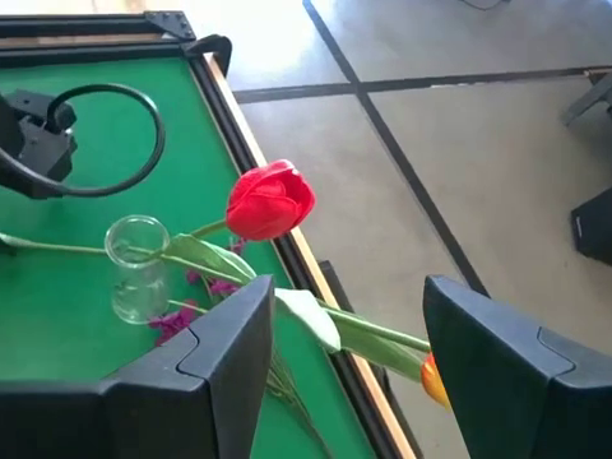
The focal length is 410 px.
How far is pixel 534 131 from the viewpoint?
2327mm

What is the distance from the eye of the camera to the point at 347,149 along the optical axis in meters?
1.794

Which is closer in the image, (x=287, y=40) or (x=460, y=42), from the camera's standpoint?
(x=287, y=40)

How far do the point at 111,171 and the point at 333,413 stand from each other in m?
0.384

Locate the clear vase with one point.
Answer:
[139, 265]

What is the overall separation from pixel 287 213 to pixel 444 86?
7.716 ft

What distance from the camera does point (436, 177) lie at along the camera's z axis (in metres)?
1.890

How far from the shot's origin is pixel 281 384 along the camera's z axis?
44.3cm

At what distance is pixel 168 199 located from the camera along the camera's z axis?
512mm

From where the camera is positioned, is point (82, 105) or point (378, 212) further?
point (378, 212)

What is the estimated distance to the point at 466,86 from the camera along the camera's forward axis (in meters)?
2.322

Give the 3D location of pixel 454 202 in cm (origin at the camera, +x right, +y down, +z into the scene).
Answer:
(67.7, -12.5, 185.4)

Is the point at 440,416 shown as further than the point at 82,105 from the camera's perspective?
Yes

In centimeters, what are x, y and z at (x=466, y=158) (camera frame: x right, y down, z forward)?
(79.7, -35.2, 202.1)

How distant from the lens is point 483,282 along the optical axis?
1.686m

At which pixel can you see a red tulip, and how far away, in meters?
(272, 202), 0.178 meters

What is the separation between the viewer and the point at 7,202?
452mm

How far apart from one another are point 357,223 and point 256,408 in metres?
1.552

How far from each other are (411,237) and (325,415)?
1303 mm
